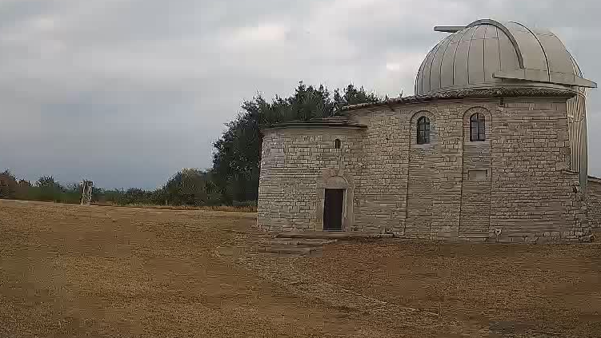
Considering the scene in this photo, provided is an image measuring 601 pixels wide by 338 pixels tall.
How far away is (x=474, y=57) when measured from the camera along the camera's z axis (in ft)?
76.6

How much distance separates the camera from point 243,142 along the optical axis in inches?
1672

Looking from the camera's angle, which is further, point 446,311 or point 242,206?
point 242,206

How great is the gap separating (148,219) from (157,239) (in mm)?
3948

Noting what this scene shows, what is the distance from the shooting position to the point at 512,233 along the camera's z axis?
70.0 ft

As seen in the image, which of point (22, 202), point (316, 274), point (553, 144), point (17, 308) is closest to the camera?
point (17, 308)

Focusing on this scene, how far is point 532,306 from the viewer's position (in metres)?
14.9

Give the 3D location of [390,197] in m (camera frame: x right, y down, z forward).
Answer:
(2.83, 0.90, 23.02)

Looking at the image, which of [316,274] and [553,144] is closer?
[316,274]

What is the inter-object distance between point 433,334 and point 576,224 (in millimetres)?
10217

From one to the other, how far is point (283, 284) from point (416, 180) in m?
7.49

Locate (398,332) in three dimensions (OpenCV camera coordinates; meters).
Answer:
(1.69, 2.86, 12.83)

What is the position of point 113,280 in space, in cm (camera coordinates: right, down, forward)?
(-416, 250, 1541)

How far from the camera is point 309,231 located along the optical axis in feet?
76.5

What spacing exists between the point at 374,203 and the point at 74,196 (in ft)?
61.0

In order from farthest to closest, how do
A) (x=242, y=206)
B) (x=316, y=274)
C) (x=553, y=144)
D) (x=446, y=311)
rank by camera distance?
(x=242, y=206) → (x=553, y=144) → (x=316, y=274) → (x=446, y=311)

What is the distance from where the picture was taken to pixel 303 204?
23527mm

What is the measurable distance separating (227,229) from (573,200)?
35.5 ft

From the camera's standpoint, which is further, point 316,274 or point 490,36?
point 490,36

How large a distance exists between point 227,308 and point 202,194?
2870 centimetres

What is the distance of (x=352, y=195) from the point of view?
23740 mm

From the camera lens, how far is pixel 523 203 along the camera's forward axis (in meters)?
21.3

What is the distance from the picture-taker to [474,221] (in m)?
21.7
